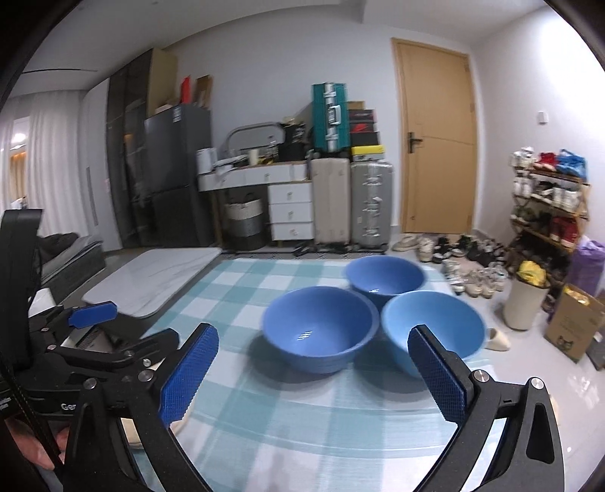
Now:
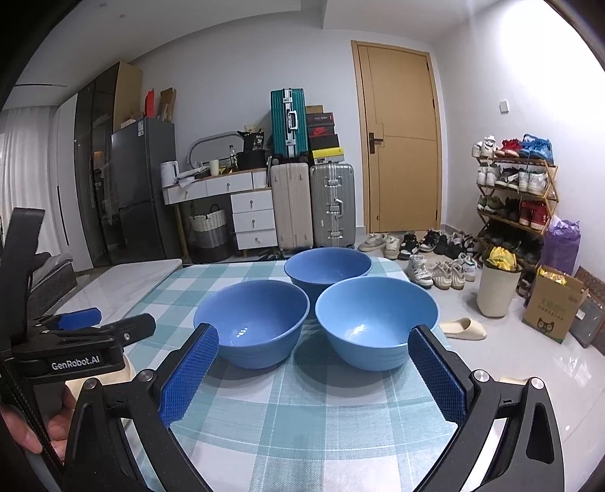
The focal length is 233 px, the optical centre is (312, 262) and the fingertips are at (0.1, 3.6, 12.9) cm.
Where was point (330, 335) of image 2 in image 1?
[392, 346]
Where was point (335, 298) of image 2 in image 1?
[397, 310]
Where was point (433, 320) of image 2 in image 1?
[481, 338]
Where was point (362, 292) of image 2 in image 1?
[419, 306]
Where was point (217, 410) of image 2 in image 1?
[282, 413]
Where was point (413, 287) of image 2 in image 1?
[463, 304]
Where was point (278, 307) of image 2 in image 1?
[343, 315]
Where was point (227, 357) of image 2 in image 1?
[290, 361]
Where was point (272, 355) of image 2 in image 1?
[341, 363]
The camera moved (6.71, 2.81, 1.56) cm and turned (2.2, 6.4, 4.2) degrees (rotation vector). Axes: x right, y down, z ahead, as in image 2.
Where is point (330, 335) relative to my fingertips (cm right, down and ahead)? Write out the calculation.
In image 1: (392, 346)
Lens distortion: too large to triangulate
Depth ≈ 25.9 cm
Right of the camera ≈ 2.0 cm
Down from the camera ≈ 8.4 cm
From the fingertips = (right, down, depth) - fingertips = (2.0, 8.4, 25.9) - (0.1, 3.6, 12.9) = (1.9, 4.8, 13.0) cm
Would the fingertips close on that exact spot? no
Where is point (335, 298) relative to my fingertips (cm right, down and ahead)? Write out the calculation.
In image 1: (397, 310)
Lens distortion: too large to triangulate
Depth ≈ 35.1 cm
Right of the camera = (x - centre x) × depth / focal length = (335 - 312) × 35.1 / 233 = 3.5 cm
Down from the camera = (y - centre y) × depth / focal length = (298 - 262) × 35.1 / 233 = 5.4 cm
From the fingertips = (right, down, depth) - fingertips = (3.5, 5.4, 35.1) - (0.1, 3.6, 12.9) = (3.4, 1.8, 22.2) cm
Would the fingertips close on that exact spot? no
